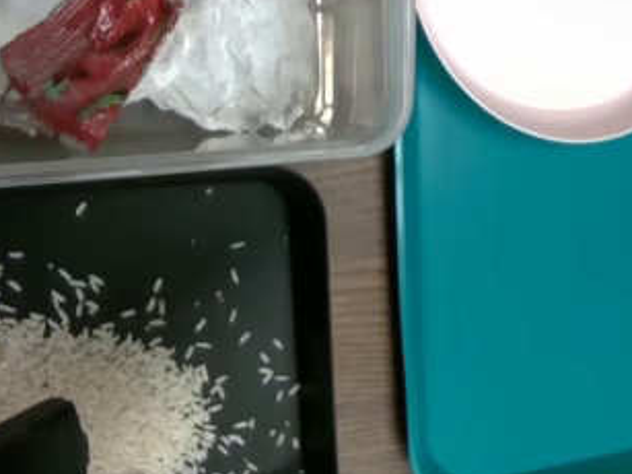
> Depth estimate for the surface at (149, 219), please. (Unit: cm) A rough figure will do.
32 cm or so.
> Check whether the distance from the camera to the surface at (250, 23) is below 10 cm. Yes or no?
No
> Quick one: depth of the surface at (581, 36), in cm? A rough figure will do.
It's about 34 cm away.
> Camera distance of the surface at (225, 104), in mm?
Somewhere near 299 mm.
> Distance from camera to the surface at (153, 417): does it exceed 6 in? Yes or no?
Yes
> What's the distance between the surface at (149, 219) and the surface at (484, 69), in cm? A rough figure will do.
That's roughly 18 cm.
